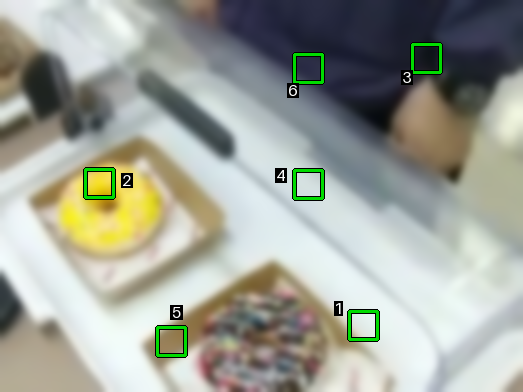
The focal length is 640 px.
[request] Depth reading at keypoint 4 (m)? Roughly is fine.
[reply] Roughly 0.36 meters
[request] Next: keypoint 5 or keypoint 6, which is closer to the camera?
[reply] Keypoint 5
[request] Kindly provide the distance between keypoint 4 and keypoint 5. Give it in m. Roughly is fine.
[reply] Roughly 0.19 meters
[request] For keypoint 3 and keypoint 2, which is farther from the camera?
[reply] Keypoint 3
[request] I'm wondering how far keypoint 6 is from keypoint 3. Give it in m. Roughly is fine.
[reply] Roughly 0.13 meters
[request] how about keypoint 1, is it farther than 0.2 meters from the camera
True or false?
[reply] True
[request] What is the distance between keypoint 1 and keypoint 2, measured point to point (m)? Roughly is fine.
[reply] Roughly 0.26 meters
